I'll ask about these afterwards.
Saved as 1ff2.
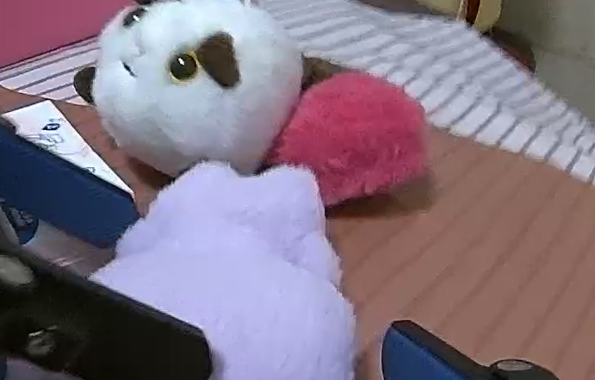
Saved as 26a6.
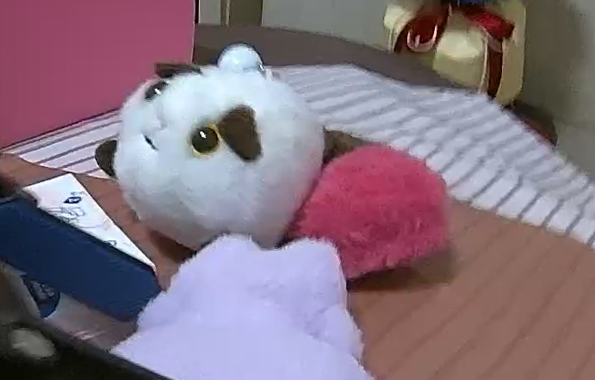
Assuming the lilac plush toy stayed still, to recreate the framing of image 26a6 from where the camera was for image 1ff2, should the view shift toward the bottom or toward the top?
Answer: toward the top
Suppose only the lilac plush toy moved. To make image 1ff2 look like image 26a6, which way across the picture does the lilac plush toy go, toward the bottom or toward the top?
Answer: toward the bottom
